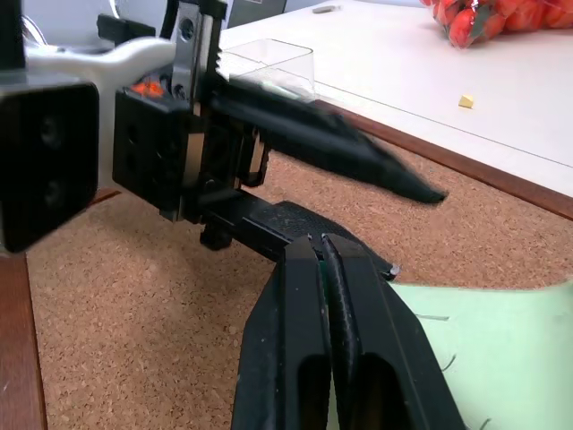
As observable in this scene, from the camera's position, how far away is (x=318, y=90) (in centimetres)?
41.4

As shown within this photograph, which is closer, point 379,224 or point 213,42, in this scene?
point 213,42

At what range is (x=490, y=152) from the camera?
271 millimetres

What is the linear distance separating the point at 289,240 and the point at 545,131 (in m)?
0.29

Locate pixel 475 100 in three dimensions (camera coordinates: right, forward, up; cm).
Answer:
(19.3, 34.4, 11.3)

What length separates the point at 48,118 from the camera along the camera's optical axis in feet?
0.29

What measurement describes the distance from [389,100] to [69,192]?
337mm

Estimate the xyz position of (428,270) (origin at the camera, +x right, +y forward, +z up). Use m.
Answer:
(0.074, 0.175, -0.028)

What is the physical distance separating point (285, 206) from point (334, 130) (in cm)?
3.4

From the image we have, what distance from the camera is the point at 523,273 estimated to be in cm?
16.7

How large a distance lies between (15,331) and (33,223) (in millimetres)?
118

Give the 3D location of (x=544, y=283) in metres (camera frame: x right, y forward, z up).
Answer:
(0.123, 0.161, -0.032)

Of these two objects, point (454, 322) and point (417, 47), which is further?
point (417, 47)

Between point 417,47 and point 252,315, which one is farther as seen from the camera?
point 417,47

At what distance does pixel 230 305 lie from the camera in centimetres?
17.2

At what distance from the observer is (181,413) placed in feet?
0.44

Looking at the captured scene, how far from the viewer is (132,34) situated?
139 millimetres

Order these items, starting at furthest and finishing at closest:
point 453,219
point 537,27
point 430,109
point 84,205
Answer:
point 537,27, point 430,109, point 453,219, point 84,205

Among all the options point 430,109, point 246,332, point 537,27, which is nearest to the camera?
point 246,332

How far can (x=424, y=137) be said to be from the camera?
0.30m

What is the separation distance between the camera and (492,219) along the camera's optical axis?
19.8 cm

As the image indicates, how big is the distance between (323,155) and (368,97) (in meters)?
0.29
